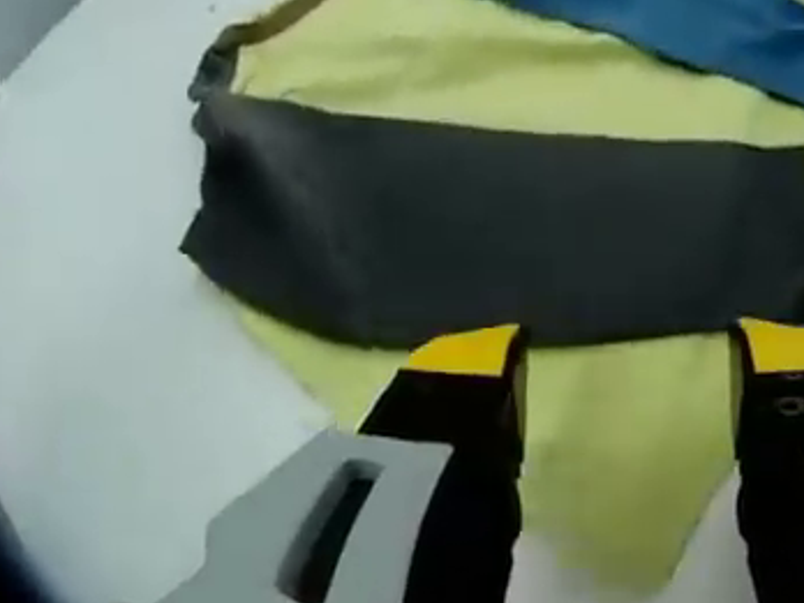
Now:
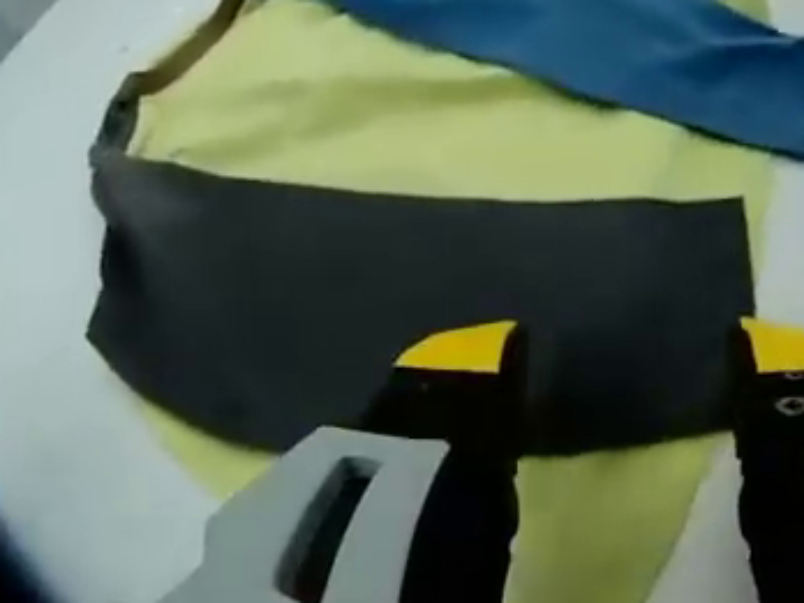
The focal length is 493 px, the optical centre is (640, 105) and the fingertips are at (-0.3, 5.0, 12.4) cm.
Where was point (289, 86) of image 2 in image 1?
[407, 42]
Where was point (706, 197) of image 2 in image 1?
[782, 144]
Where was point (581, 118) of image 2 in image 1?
[678, 80]
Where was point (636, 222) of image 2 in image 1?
[725, 160]
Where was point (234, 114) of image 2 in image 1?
[347, 63]
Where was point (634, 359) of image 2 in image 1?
[726, 263]
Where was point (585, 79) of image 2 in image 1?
[682, 49]
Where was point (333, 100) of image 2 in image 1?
[450, 56]
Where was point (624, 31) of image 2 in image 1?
[713, 13]
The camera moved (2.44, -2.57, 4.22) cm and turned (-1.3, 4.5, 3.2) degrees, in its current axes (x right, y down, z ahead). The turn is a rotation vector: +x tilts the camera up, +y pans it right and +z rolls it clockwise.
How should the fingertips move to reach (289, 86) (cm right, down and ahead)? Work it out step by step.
Match in image 1: (407, 42)
Lens distortion: too large to triangulate
Depth by eye ~ 20.6 cm
Right of the camera ~ -18.0 cm
Down from the camera ~ -1.0 cm
Offset = (right, down, depth) - fingertips = (-18.0, -1.0, 20.6) - (-0.3, 5.0, 12.4) = (-17.7, -6.0, 8.2) cm
If I closed now, would that point be between the fingertips? no
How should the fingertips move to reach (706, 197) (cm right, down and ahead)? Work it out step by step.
Match in image 1: (782, 144)
Lens distortion: small
With the camera's turn undone = (782, 144) rotated by (1.3, -4.5, -3.2) degrees = (742, 125)
Parallax in y = 125 - 197 = -72 px
Pixels from centre = 125 - 105 = 20 px
Depth = (focal length * move down - pixels from centre * move ahead) / parallax = (493 * (-2.57) - 20 * 4.22) / (-72) = (-1267.01 - 84.4) / (-72) = -1351.41 / (-72) = 18.8 cm
Right of the camera = (x - centre x) * depth / focal length = (706 - 640) * 18.8 / 493 = 2.5 cm
Down from the camera = (y - centre y) * depth / focal length = (197 - 105) * 18.8 / 493 = 3.5 cm
Offset = (right, down, depth) - fingertips = (2.5, 3.5, 18.8) - (-0.3, 5.0, 12.4) = (2.8, -1.5, 6.4) cm
If I closed now, would that point be between the fingertips? no
